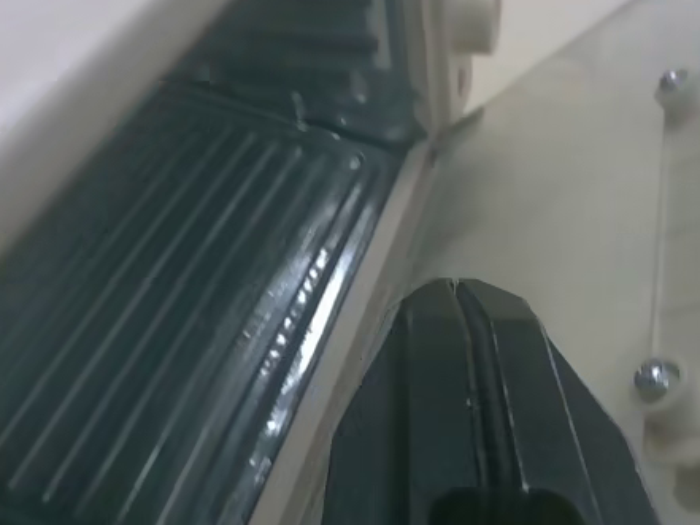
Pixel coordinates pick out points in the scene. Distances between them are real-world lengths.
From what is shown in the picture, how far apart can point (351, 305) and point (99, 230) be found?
0.426 ft

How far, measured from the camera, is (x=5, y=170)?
10.3cm

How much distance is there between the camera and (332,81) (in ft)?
1.043

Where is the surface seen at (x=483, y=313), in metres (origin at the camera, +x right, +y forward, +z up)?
(0.017, 0.078, -0.006)

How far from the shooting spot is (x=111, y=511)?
220mm

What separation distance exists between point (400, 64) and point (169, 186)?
12.8 centimetres

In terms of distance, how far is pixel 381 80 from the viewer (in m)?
0.304

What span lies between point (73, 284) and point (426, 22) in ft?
0.634

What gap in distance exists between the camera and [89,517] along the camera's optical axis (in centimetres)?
21.9

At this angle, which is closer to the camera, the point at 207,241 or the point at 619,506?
the point at 619,506

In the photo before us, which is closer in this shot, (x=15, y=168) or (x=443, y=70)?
(x=15, y=168)

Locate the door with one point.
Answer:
(572, 260)

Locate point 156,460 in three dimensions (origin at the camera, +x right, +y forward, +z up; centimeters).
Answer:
(-6.8, 23.0, -7.1)

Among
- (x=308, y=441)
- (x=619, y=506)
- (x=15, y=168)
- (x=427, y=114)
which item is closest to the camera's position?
(x=619, y=506)

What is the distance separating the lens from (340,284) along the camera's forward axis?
0.271 m

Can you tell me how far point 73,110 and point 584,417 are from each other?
0.313 feet

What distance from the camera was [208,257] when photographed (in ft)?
0.950

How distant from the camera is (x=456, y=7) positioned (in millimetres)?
282
